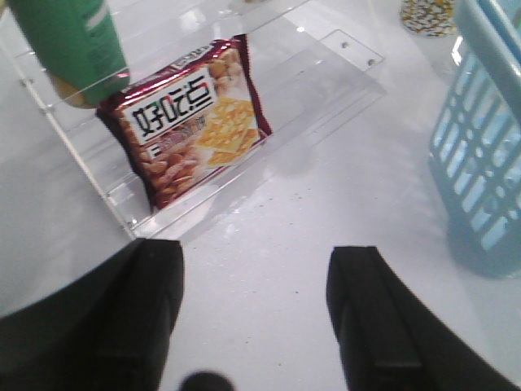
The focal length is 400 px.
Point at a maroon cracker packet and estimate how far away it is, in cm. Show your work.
Location: (187, 122)
Edge pixels: (128, 157), (252, 84)
Span in the image = sqrt((252 - 128)**2 + (157 - 84)**2) = 144 px
Physical span ~ 13.6 cm
Depth = focal length * physical span / span in the image = 400 * 13.6 / 144 = 37.8 cm
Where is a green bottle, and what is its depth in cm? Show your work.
Location: (71, 36)
Edge pixels: (39, 59), (111, 19)
Span in the image = sqrt((111 - 39)**2 + (59 - 19)**2) = 82 px
Physical span ~ 6.3 cm
Depth = focal length * physical span / span in the image = 400 * 6.3 / 82 = 30.7 cm
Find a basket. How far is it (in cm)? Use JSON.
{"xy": [475, 146], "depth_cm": 32.9}
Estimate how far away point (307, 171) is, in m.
0.428
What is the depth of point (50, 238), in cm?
39.1
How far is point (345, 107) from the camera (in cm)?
47.9
